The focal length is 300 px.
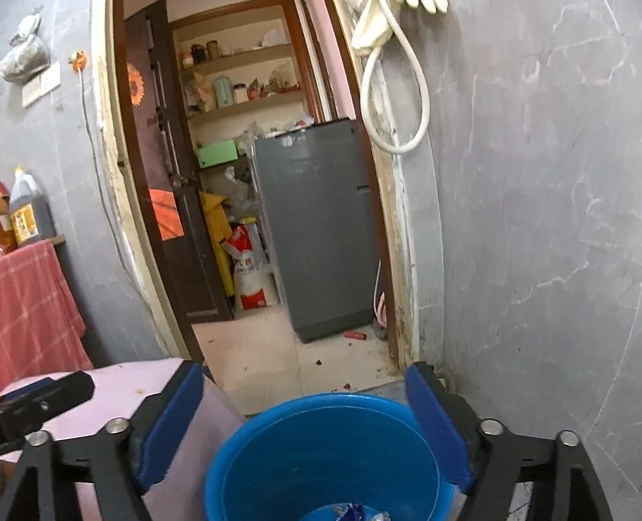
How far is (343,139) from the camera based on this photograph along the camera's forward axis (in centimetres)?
108.7

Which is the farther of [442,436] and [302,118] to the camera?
[302,118]

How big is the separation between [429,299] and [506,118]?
575 mm

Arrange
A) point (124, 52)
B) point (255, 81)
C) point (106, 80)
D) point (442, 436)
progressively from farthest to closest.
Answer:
point (255, 81)
point (124, 52)
point (106, 80)
point (442, 436)

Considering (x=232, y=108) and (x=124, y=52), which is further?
(x=232, y=108)

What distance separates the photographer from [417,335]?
901 millimetres

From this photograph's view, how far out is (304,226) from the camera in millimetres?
1135

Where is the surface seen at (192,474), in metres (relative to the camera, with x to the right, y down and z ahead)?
(-0.140, 0.236, 0.252)

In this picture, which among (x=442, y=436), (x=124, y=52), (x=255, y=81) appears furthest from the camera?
(x=255, y=81)

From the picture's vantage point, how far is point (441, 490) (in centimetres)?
21.8

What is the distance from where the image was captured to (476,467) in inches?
2.37

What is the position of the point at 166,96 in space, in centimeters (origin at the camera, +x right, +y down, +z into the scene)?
(-79.8, -89.4, 128.7)

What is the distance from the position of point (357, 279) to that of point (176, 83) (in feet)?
4.674

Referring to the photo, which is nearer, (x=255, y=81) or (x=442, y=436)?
(x=442, y=436)

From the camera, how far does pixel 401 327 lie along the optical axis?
0.910 metres

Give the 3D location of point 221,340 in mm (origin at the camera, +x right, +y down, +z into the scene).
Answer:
(-495, 399, 1421)

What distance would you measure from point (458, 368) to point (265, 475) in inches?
27.37

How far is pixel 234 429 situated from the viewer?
15.12 inches

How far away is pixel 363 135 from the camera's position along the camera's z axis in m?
0.817

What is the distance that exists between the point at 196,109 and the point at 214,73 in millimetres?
317

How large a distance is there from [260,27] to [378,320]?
210.2 cm

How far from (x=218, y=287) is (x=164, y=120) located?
38.16 inches

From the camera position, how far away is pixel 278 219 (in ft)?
3.631
